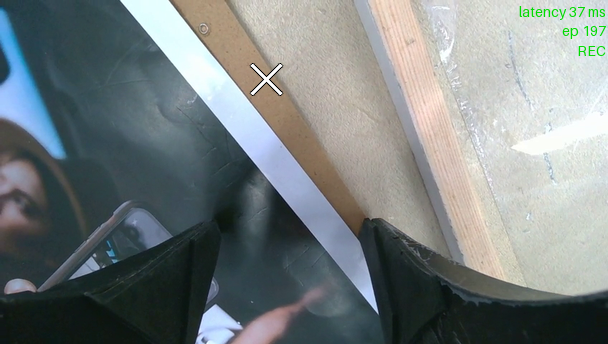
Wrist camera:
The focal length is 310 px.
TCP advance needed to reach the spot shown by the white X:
4 centimeters
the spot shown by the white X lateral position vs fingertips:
left by 1 centimeter
